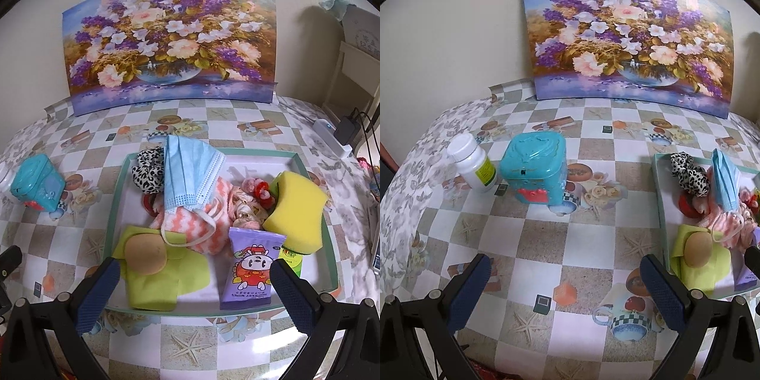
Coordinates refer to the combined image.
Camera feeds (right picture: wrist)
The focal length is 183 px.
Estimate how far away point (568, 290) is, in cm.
21.2
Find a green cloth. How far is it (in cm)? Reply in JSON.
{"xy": [699, 279], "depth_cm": 17.7}
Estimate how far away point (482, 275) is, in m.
0.093
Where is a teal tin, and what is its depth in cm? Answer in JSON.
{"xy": [535, 171], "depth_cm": 20.6}
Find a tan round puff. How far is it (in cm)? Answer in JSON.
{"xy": [698, 249], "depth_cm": 18.0}
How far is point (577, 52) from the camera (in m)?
0.346
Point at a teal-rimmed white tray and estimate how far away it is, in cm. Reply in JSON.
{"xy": [659, 184], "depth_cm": 23.6}
